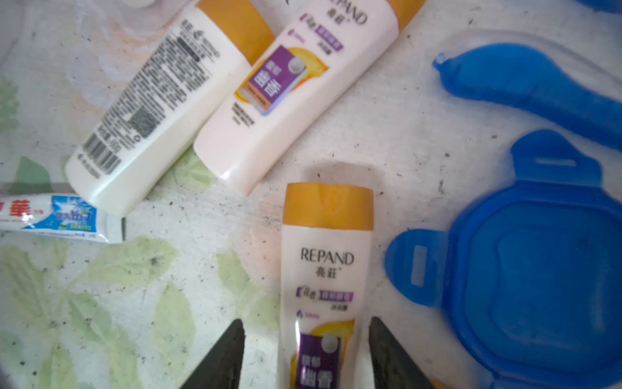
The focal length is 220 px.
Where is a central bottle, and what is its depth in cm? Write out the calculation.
Position in the image: (328, 263)
Endpoints: (280, 285), (365, 287)
Size in the image = √((365 − 280)² + (287 − 285)²) = 85 px
True size ≈ 3.9 cm
Depth = focal length × true size ÷ size in the image = 220 × 3.9 ÷ 85 = 10.1 cm
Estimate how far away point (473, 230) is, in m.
0.103
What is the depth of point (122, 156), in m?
0.107
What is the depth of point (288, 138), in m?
0.103
